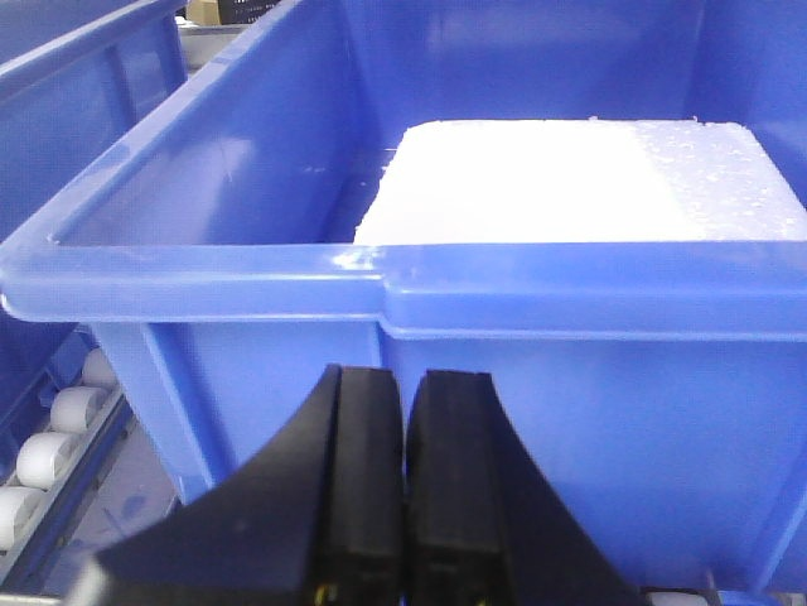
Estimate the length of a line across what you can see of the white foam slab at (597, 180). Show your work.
Physical size ≈ 24.2 cm
Opposite edges: (379, 182), (783, 179)
Size in the image = √((783 - 379)² + (182 - 179)²) = 404 px
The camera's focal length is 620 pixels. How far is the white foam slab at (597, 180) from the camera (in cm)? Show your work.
Depth = focal length · physical size / size in the image = 620 · 24.2 / 404 = 37.1 cm
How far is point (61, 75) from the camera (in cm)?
41.0
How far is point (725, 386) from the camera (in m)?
0.182
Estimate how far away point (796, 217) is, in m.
0.337
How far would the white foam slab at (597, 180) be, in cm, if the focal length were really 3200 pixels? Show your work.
Depth = focal length · physical size / size in the image = 3200 · 24.2 / 404 = 191.7 cm
